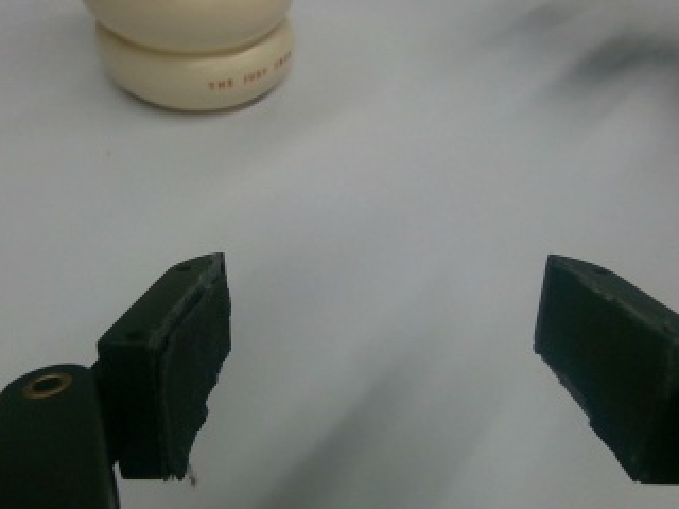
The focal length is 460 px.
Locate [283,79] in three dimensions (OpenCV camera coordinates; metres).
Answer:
(-0.033, -0.102, 0.270)

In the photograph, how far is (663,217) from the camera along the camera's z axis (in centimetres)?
24.0

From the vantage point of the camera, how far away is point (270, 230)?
20.5 cm

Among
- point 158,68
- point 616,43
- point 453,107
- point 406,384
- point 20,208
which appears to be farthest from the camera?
point 616,43

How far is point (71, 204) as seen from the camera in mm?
201

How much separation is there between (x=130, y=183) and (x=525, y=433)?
0.195 meters

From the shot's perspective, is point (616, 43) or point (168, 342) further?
point (616, 43)

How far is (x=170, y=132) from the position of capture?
234 millimetres

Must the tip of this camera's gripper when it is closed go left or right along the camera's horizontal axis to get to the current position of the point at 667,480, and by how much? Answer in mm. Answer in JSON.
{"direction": "right", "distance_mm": 41}

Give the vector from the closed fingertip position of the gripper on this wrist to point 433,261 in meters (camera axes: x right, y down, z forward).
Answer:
(0.031, -0.004, 0.092)

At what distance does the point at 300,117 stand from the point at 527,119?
0.136 metres

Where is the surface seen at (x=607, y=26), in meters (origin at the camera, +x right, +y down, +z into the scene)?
(0.211, -0.180, 0.358)

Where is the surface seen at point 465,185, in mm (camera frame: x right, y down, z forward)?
(65, -35, 236)

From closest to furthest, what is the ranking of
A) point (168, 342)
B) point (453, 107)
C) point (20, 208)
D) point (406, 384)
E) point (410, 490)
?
1. point (168, 342)
2. point (410, 490)
3. point (406, 384)
4. point (20, 208)
5. point (453, 107)

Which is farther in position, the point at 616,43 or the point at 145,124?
the point at 616,43

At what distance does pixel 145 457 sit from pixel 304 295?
12.0cm

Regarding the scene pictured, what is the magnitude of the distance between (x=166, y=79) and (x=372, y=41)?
5.70 inches

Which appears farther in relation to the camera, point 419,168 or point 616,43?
point 616,43

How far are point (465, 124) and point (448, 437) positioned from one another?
17.8cm

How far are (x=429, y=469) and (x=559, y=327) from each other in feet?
0.284

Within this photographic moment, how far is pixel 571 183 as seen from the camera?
0.246 meters

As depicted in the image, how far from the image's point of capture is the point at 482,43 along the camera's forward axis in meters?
0.320

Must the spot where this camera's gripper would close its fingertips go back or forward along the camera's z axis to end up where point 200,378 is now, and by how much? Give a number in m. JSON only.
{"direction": "back", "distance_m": 0.032}

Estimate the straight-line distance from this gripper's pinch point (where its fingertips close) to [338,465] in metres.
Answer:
0.074

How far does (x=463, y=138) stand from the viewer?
258 mm

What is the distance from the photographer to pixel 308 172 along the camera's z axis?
0.228m

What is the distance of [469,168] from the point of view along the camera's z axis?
9.59 inches
